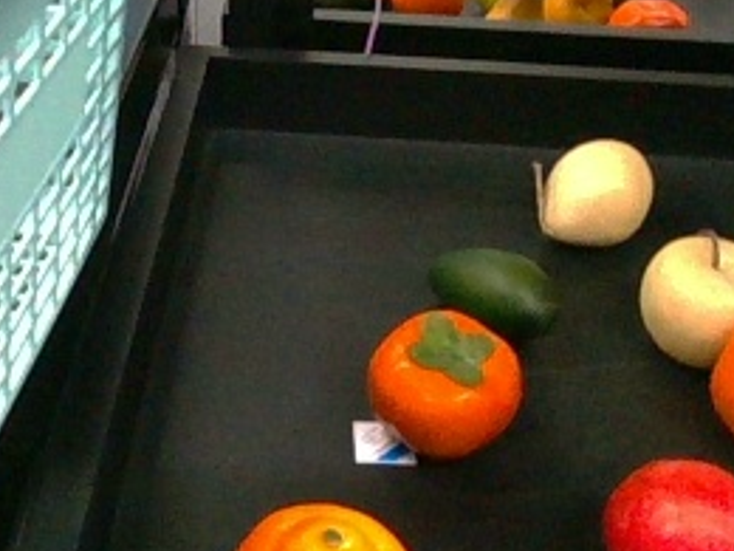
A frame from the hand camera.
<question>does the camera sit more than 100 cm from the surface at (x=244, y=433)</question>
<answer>no</answer>
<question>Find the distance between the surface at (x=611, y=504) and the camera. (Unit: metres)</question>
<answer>The surface at (x=611, y=504) sits about 0.592 m away.</answer>
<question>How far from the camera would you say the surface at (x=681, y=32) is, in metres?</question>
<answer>The depth is 1.067 m.</answer>
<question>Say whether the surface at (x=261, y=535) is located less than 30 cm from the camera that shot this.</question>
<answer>no</answer>
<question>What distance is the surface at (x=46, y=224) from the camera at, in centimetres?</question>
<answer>Somewhere near 40.5 cm.</answer>
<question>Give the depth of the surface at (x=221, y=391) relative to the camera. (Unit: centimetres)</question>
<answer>Roughly 69.4 cm.</answer>
